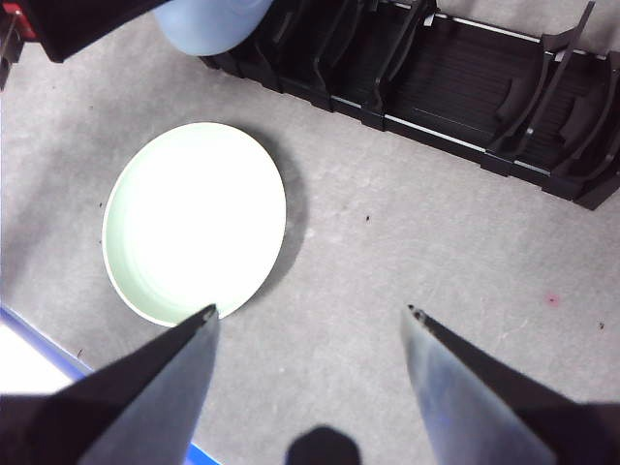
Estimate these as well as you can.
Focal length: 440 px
Estimate the distance from the camera to the green plate near (193, 218).
44.5 cm
Q: distance between the spot at (532, 420) and the green plate near (193, 218)?
40.9 cm
Work out how far the spot at (67, 317) is from the camera's viewpoint.
46.8 cm
I need to know which of the rack near (455, 77) and the blue strip near (38, 348) is farther from the camera.
the blue strip
how far between the rack near (455, 77) and the blue strip near (38, 348)
50.6 cm
Of the two, the spot at (287, 179) and the spot at (372, 437), which one is farther back?
the spot at (287, 179)
Could you estimate how far the spot at (259, 412) is from the camera?
38.8 cm
Guess how far the spot at (238, 201) is from the lens.
43.3 cm
